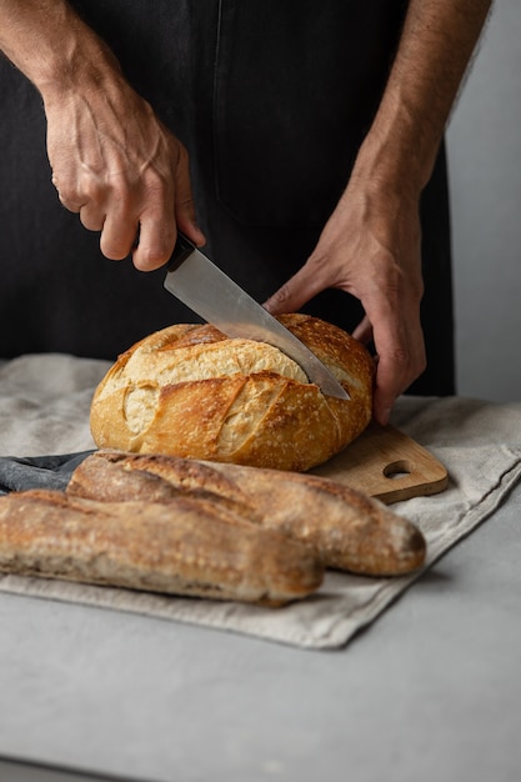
### Quick one: is the knife under 0.05 metres wide? True or false?
True

### In the real world, how long is the golden crust baguette seen at (267,506) in meters?
0.3 metres

